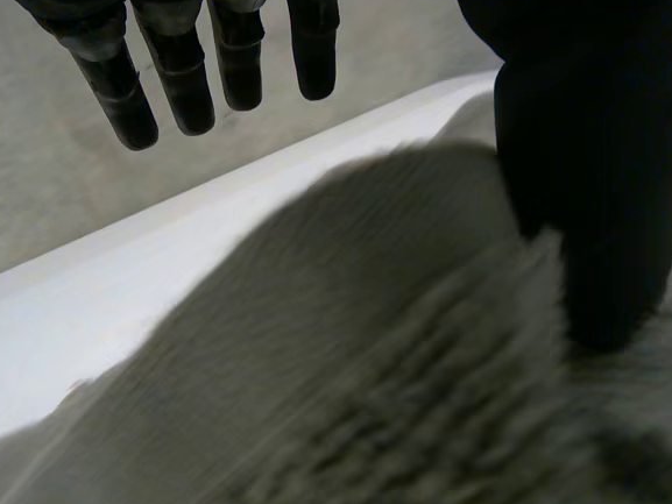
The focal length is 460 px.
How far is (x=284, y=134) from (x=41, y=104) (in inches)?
12.86

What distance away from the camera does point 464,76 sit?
84.2 centimetres

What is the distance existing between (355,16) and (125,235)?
20.60 inches

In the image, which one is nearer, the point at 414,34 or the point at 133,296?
the point at 133,296

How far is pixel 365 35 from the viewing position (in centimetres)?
76.9

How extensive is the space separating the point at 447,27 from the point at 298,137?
1.289 feet

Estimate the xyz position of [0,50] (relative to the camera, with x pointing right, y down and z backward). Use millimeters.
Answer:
(-376, -226, -501)

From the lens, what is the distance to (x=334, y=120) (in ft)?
2.50

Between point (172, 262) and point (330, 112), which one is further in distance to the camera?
point (330, 112)

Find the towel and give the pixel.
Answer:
(338, 353)

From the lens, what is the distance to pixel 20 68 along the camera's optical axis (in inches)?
20.22

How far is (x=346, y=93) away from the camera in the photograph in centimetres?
76.8

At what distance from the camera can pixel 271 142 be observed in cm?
70.6

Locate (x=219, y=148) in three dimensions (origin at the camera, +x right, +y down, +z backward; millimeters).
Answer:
(-169, -151, -661)

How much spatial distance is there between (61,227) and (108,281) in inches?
10.88

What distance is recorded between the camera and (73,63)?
1.781ft

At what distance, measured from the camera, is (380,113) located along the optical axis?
73.8cm

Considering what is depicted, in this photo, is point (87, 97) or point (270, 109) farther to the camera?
point (270, 109)
